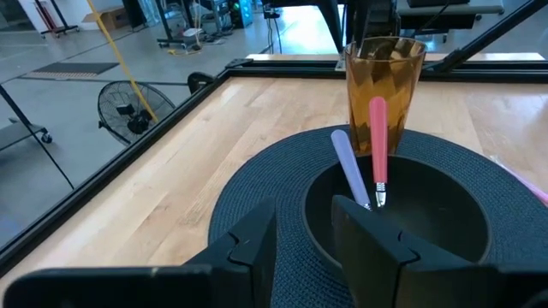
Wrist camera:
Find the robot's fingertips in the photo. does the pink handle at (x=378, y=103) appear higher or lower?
higher
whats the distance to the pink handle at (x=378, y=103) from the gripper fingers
229 mm
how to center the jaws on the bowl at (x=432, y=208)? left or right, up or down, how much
143 mm to the right and 84 mm down
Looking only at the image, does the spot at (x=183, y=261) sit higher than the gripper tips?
no
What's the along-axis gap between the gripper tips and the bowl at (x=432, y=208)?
140 mm
